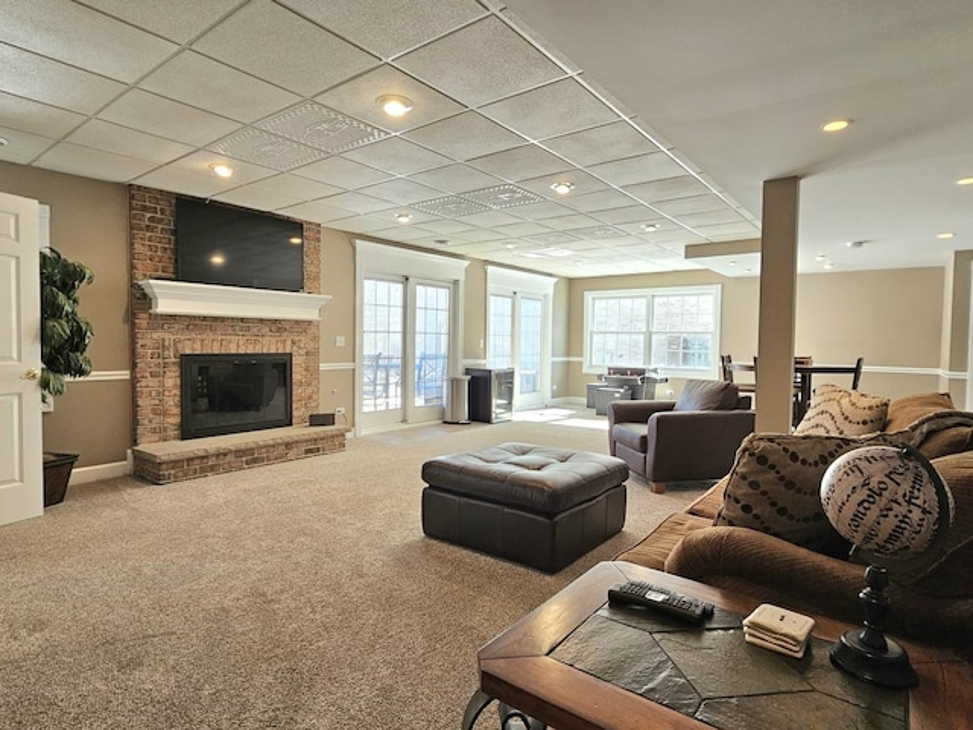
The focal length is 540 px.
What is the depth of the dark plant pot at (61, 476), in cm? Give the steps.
Edge pixels: (59, 452), (55, 505)
Actual size across the view ≈ 37.6 cm
Apparent size = √((59 − 55)² + (505 − 452)²) = 53 px
Depth = focal length × actual size ÷ apparent size = 540 × 37.6 ÷ 53 = 383.1 cm
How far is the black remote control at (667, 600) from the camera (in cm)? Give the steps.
Edge pixels: (609, 589), (713, 615)
Actual size across the view ≈ 26.4 cm
Apparent size = √((713 − 609)² + (615 − 589)²) = 107 px
Depth = focal length × actual size ÷ apparent size = 540 × 26.4 ÷ 107 = 133.2 cm
